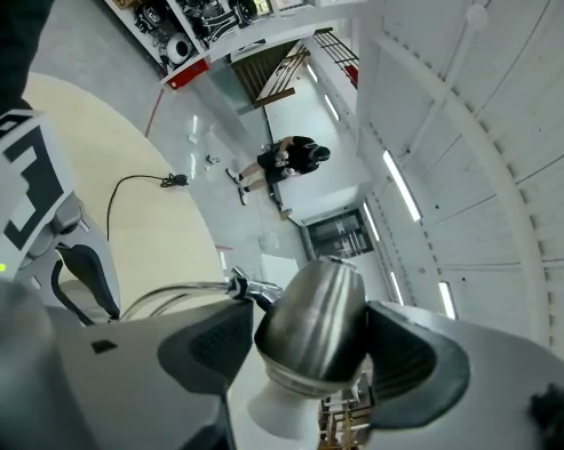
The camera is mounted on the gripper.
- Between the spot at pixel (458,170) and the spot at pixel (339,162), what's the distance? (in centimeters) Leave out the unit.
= 337.2
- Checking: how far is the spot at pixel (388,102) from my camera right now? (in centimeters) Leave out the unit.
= 228.0
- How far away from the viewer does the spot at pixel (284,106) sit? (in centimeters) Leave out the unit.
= 529.7
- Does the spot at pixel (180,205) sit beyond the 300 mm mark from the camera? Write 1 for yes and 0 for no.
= 1
